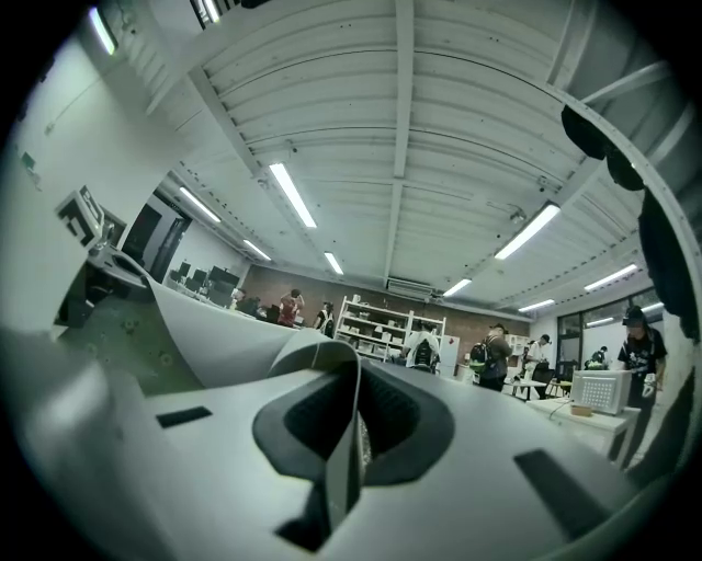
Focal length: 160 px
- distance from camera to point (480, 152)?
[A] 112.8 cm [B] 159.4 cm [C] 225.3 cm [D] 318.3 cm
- A
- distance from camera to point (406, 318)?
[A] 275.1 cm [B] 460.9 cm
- B
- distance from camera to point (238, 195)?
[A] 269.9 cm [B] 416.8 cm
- A
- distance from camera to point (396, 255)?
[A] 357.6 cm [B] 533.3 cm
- A
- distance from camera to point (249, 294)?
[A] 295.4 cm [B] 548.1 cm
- B
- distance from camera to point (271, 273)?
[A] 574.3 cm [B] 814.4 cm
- A
